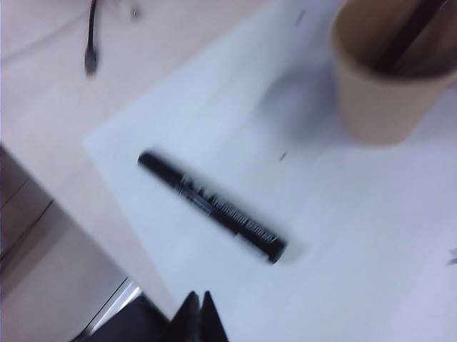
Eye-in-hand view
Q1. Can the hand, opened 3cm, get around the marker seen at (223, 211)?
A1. Yep

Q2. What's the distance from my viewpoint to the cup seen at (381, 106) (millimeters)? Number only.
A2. 184

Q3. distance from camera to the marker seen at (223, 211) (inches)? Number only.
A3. 9.2

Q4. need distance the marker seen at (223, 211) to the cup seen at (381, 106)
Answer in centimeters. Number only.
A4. 12.3

